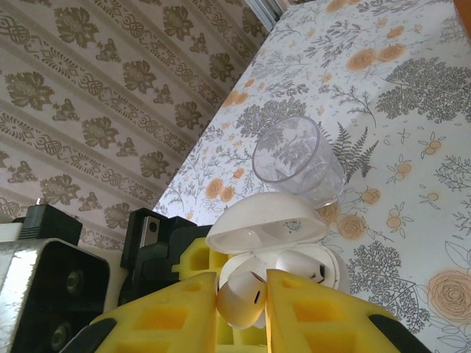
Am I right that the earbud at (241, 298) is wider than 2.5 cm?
no

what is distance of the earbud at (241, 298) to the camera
roughly 3.3 in

